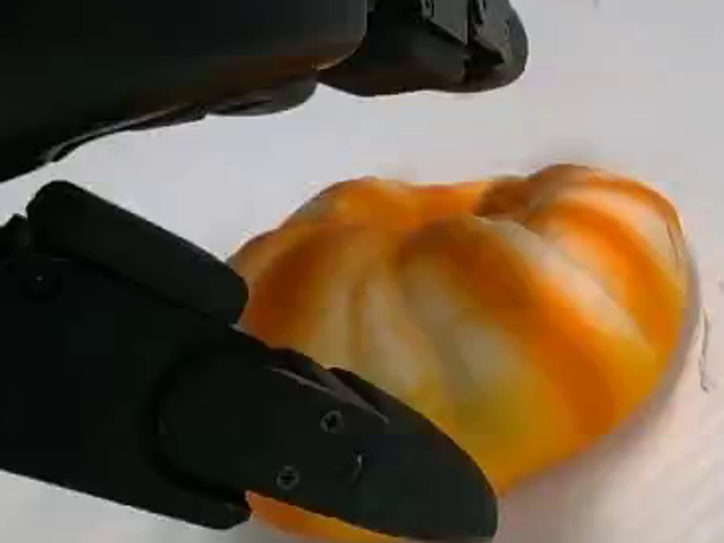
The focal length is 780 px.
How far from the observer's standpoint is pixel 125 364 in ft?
0.287

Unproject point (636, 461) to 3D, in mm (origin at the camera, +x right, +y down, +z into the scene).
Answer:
(50, 35, 141)

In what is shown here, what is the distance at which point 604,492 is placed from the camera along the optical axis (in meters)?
0.139

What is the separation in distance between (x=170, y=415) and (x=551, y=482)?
0.083 meters

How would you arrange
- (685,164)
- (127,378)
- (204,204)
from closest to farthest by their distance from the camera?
1. (127,378)
2. (685,164)
3. (204,204)

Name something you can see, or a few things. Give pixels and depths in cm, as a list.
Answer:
- bread [496, 314]: 13.5 cm

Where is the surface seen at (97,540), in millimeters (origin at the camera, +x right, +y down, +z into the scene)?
(-64, 65, 190)

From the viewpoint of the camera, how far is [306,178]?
0.873 feet

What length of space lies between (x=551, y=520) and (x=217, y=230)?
6.50 inches

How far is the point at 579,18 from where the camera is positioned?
262 mm

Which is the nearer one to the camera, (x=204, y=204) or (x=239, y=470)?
(x=239, y=470)

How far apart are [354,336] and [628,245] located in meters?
0.054

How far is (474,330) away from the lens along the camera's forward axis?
0.441 feet

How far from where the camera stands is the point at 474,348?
0.133 meters

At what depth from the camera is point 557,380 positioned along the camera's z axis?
133 millimetres

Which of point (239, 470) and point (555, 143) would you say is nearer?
point (239, 470)

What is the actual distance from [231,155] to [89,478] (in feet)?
0.760

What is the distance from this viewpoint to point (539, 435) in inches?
5.31
